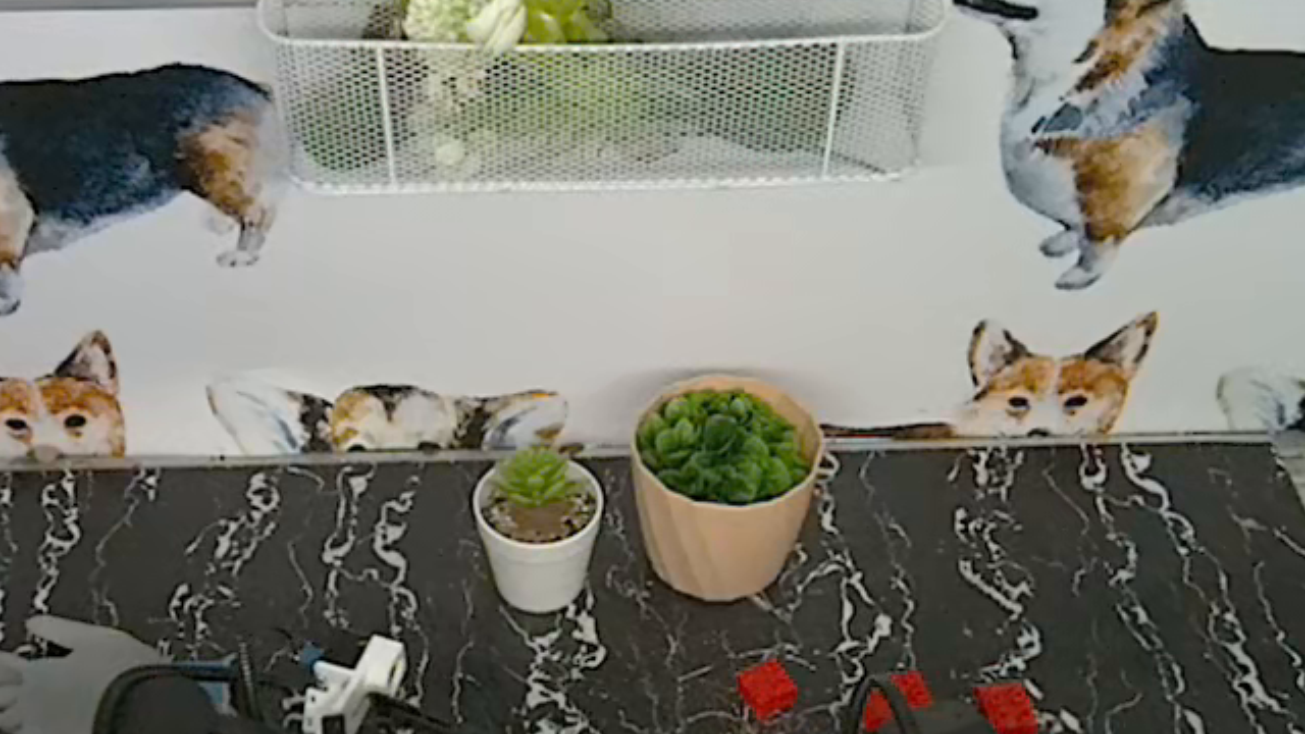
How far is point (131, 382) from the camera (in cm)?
124.9
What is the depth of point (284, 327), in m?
1.208
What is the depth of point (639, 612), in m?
1.138
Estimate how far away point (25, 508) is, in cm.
122.2
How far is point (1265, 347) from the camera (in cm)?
122.7
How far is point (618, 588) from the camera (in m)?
1.158
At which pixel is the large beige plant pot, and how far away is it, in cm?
(724, 469), 107.1 cm
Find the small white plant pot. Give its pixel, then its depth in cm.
(541, 516), 109.9 cm
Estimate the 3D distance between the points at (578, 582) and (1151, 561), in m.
0.443
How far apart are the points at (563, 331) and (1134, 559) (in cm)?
47.7
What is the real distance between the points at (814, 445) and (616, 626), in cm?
19.7
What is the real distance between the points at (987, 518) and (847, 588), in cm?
13.9
